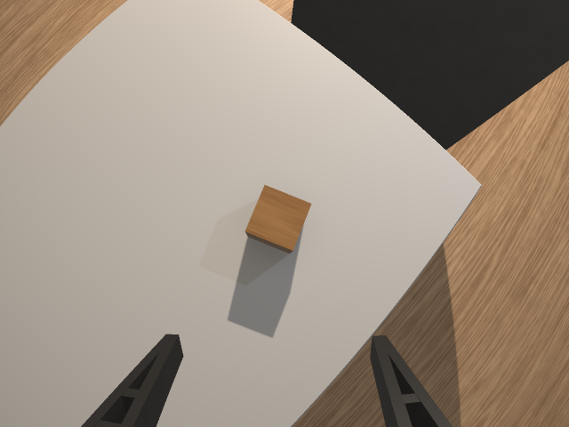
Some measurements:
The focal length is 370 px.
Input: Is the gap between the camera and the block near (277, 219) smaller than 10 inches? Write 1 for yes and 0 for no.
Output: 0
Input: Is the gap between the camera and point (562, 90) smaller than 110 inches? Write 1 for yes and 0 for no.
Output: 1
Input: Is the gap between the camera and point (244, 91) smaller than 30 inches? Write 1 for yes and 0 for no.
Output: 1
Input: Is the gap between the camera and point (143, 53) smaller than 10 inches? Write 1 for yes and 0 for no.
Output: 0
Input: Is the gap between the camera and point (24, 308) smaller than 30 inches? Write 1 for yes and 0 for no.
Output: 1
